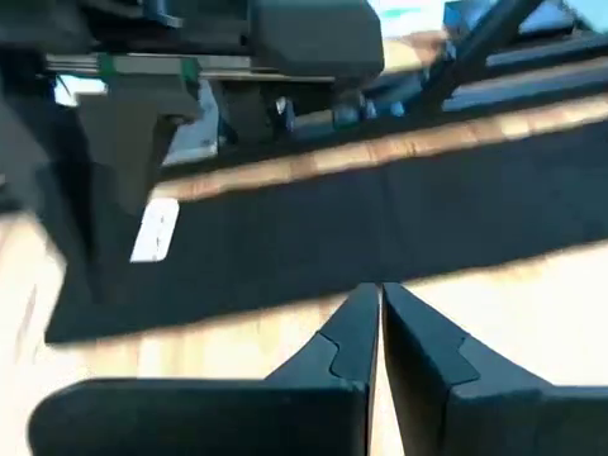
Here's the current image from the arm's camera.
> Find the real distance, not the image one, between point column 66, row 236 and point column 601, row 378. Measure in mm.
241 millimetres.
> Point column 601, row 378 further away than point column 3, row 222?
No.
> Say the depth of point column 66, row 236. Measure in mm.
142 millimetres.
> distance from camera to point column 375, row 141 in mm?
334 millimetres.
> Any idea how far point column 3, row 222 is from point column 374, row 99 in mm?
309 millimetres.
> Checking: how far is point column 431, row 160 from my camera right now in mm?
310 millimetres.
> Give me the depth of point column 24, row 246. Measure in mm.
318 millimetres.
